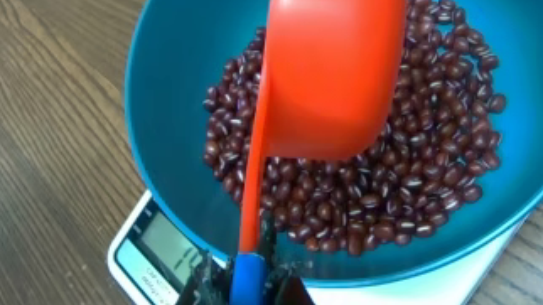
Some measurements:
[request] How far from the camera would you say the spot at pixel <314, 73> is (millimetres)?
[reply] 122 mm
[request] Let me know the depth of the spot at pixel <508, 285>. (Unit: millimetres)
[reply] 238 mm
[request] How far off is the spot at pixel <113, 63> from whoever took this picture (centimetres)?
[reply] 36.2 cm
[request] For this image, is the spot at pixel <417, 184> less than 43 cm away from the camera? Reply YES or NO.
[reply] YES
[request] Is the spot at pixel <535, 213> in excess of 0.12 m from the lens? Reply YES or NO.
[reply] YES
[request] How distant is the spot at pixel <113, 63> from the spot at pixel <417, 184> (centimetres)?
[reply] 23.4 cm
